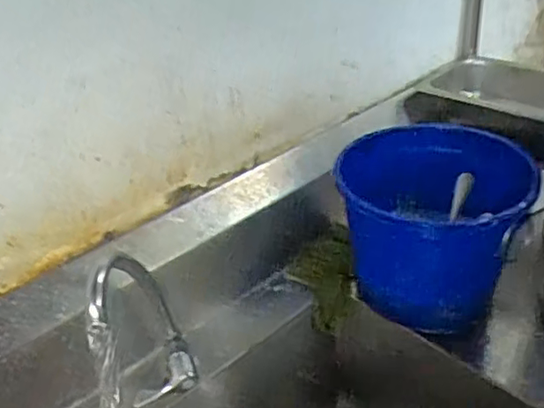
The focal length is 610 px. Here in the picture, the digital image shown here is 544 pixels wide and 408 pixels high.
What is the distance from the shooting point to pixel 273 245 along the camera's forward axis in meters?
0.772

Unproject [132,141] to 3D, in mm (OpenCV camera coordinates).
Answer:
(-147, -66, 642)

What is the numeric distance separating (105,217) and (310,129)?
0.311 metres

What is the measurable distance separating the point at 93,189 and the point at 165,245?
0.108 m

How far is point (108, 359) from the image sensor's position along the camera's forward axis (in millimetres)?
475

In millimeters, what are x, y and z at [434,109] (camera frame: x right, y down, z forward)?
(241, -140, 913)

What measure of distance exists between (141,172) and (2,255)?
0.545 ft

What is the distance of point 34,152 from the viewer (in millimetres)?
575

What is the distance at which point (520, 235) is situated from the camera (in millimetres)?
648

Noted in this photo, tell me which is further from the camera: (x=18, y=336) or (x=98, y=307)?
(x=18, y=336)

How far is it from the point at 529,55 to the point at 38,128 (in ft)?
3.400

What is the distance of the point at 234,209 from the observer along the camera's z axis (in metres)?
0.734

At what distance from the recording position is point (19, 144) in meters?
0.564

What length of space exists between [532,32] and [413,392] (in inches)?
31.42

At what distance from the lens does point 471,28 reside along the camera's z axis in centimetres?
107.9

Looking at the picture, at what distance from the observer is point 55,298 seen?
0.608 m

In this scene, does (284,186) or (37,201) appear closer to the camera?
(37,201)

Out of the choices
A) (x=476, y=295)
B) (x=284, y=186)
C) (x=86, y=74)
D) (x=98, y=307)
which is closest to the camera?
(x=98, y=307)

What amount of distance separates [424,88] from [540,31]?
1.750 ft

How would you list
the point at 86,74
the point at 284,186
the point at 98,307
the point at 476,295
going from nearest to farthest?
the point at 98,307 < the point at 86,74 < the point at 476,295 < the point at 284,186

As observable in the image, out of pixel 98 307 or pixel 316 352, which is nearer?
pixel 98 307

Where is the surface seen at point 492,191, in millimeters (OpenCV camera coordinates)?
(280, -16, 783)

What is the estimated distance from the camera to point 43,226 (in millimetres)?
609
